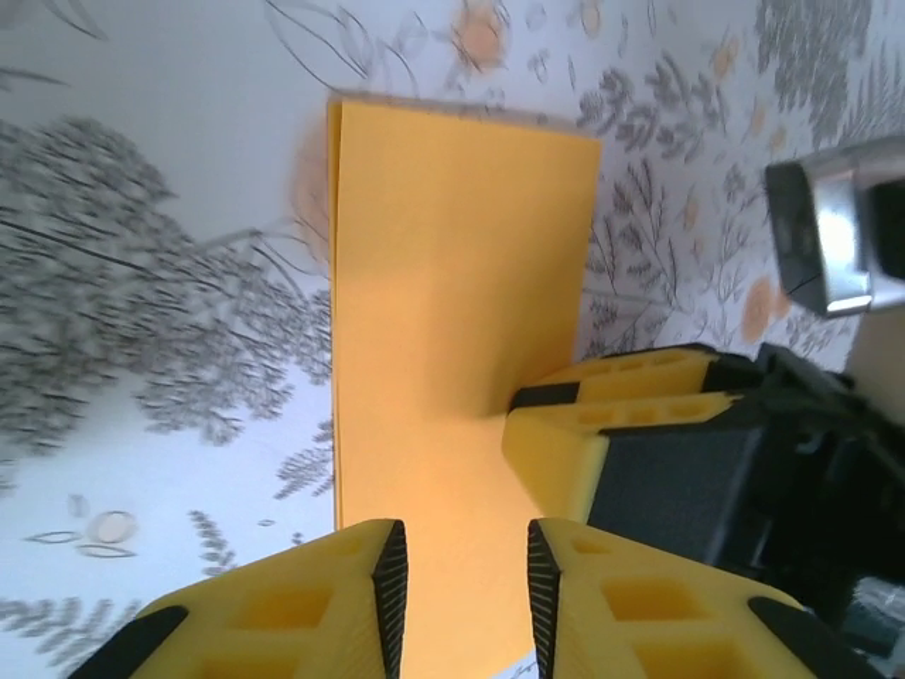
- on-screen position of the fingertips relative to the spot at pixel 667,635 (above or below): above
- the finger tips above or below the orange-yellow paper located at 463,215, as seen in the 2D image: below
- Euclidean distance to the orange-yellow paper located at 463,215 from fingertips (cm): 9.2
